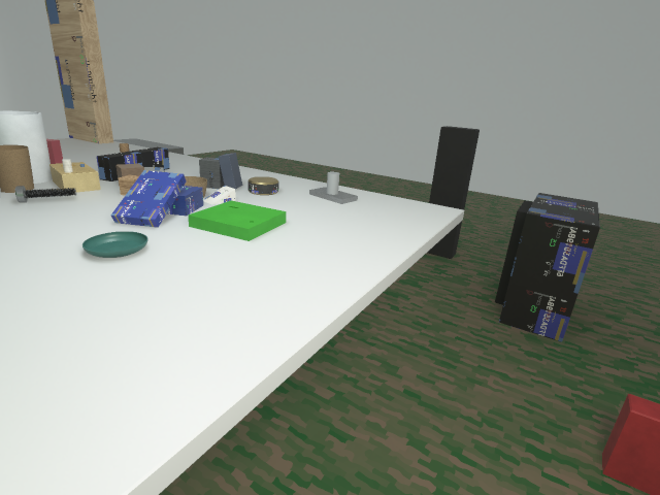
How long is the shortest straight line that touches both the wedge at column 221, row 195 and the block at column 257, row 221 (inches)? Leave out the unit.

2.7

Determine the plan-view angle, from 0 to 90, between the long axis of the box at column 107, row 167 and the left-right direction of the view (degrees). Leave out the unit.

70

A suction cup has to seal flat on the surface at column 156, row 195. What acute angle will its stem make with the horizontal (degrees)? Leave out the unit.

63

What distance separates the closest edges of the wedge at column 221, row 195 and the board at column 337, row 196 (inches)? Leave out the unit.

8.4

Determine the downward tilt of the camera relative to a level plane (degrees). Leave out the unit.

22

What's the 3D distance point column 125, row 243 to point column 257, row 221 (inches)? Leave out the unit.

9.5

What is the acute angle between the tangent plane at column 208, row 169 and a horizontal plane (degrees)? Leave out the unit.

90

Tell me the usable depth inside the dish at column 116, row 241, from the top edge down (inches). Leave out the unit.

0.5

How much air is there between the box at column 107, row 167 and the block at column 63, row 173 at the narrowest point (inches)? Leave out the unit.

1.1

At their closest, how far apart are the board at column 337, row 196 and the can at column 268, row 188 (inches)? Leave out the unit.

3.4

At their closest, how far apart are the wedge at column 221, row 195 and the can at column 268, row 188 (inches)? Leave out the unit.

2.8

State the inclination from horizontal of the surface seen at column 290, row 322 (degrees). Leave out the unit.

0

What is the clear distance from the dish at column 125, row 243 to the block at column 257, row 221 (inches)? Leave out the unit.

4.2

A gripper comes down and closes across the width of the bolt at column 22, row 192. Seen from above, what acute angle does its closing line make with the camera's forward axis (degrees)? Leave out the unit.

28

